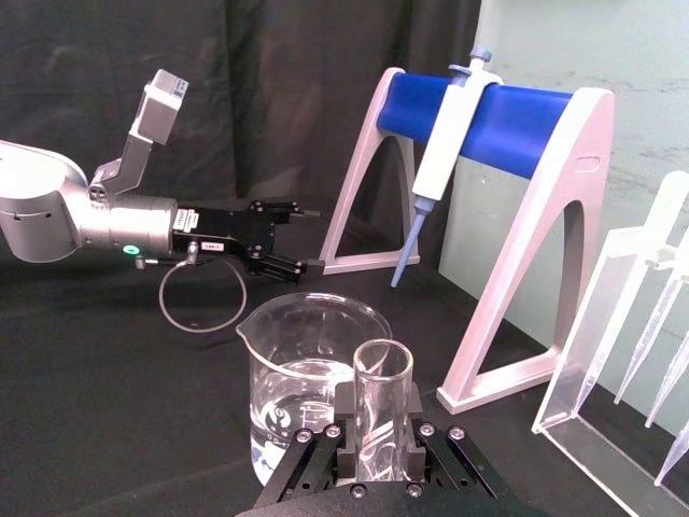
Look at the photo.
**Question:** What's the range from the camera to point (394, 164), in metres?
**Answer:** Around 0.948 m

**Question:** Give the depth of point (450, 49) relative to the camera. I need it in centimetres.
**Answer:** Around 83.9 cm

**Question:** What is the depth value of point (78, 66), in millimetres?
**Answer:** Around 654 mm

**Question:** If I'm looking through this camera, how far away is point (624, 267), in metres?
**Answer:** Around 0.292 m

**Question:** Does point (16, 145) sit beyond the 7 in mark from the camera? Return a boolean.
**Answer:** True

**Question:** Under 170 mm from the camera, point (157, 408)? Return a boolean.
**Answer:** False

